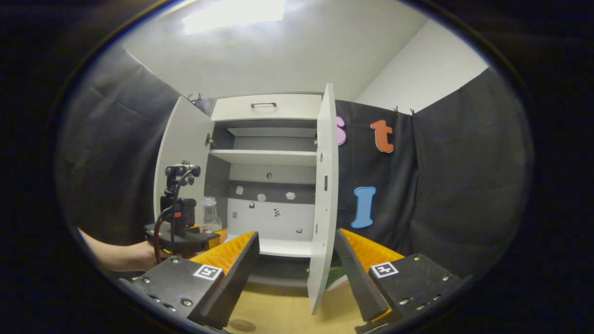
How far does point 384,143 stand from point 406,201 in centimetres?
49.5

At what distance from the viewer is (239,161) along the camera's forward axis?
0.78 m

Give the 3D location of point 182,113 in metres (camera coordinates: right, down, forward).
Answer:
(-0.359, -0.194, 0.362)

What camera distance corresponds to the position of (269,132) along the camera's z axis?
2.530ft

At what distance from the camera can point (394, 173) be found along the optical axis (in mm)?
924

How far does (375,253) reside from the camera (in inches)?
3.54

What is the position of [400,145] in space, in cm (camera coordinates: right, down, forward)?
(77.1, -18.7, 95.6)

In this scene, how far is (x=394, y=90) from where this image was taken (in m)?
1.54

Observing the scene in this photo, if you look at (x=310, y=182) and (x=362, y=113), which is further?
(x=362, y=113)

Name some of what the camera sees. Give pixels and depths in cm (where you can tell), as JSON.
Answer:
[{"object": "lone white cabinet", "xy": [268, 106], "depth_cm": 61.5}, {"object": "wooden tabletop", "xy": [280, 313]}]

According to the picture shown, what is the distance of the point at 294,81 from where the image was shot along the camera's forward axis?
2364 mm

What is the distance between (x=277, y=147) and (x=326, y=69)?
2153 millimetres

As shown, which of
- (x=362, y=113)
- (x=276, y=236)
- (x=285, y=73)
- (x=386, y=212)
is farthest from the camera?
(x=285, y=73)

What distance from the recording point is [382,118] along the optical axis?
1022 millimetres

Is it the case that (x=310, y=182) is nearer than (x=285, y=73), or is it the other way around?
(x=310, y=182)

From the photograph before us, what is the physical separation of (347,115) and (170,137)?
1.04 meters

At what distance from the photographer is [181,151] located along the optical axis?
0.39 metres

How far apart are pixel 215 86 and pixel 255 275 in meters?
3.14
